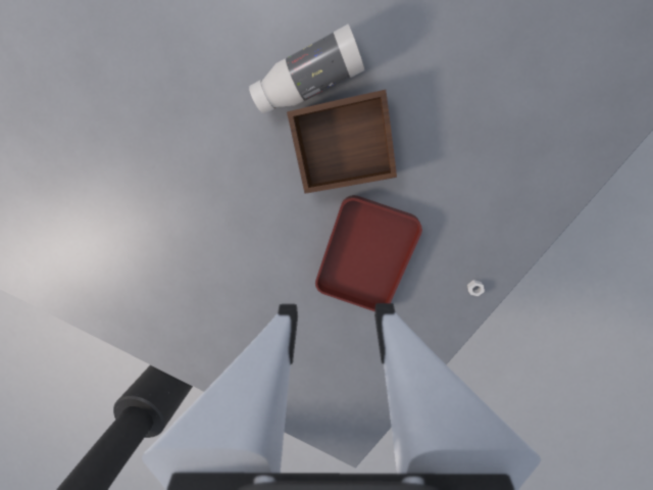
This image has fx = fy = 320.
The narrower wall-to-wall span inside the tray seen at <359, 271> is 0.092 m.
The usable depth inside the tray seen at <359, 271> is 0.014 m.
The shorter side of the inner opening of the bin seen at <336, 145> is 0.074 m.
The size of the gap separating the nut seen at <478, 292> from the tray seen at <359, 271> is 0.082 m.
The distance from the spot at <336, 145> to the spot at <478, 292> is 0.245 m.
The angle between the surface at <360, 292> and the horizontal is 1 deg.
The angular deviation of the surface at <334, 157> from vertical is 90 deg.
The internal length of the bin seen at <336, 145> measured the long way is 0.090 m.
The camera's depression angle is 69 deg.
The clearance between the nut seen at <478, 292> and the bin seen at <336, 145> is 0.164 m.
